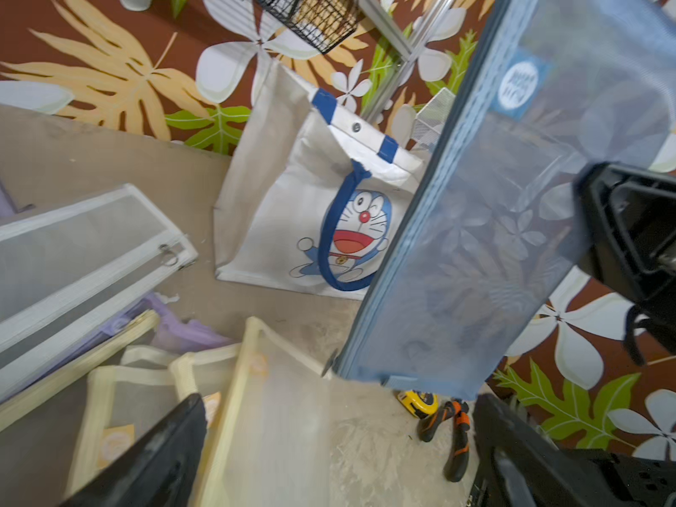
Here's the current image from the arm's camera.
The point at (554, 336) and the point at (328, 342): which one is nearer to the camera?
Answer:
The point at (328, 342).
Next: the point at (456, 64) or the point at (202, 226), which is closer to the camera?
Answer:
The point at (202, 226).
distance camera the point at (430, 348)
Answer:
~16.8 centimeters.
